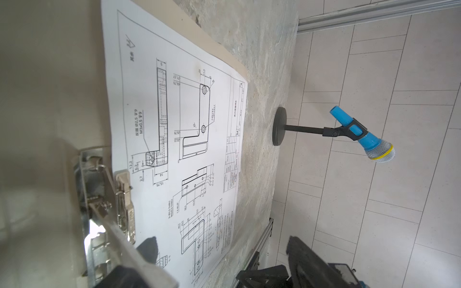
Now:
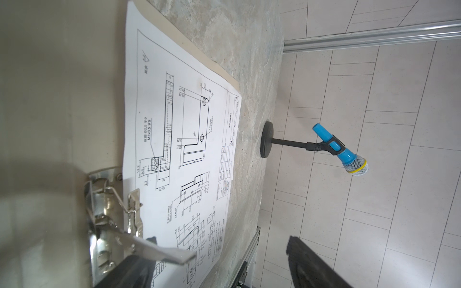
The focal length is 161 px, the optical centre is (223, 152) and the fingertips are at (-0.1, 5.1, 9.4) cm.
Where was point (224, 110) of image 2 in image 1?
[228, 98]
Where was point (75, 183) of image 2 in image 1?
[66, 159]
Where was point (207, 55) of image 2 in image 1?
[207, 27]
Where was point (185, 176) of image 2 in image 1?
[187, 169]
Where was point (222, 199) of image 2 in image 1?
[229, 191]
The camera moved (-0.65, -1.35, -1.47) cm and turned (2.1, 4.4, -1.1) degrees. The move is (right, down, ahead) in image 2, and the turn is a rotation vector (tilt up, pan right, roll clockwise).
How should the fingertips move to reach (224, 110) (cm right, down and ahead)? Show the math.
In image 1: (228, 98)
Lens distortion: small
Without the rotation = (228, 98) rotated by (-2.1, -4.4, 1.1) degrees = (217, 104)
Parallax in x = 217 - 224 = -7 px, too small to triangulate
Estimated depth ~ 23.6 cm
Right of the camera ~ 0.1 cm
Down from the camera ~ -5.7 cm
From the fingertips = (right, down, depth) - fingertips = (0.1, -5.7, 23.6) - (-0.1, 5.1, 9.4) = (0.2, -10.8, 14.2) cm
Between the fingers? no
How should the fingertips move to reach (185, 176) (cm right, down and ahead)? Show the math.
In image 1: (187, 169)
Lens distortion: small, but non-square pixels can throw off triangulation
Estimated depth ~ 17.5 cm
Right of the camera ~ -4.1 cm
Down from the camera ~ 2.4 cm
From the fingertips = (right, down, depth) - fingertips = (-4.1, 2.4, 17.5) - (-0.1, 5.1, 9.4) = (-4.0, -2.7, 8.1) cm
Between the fingers? no
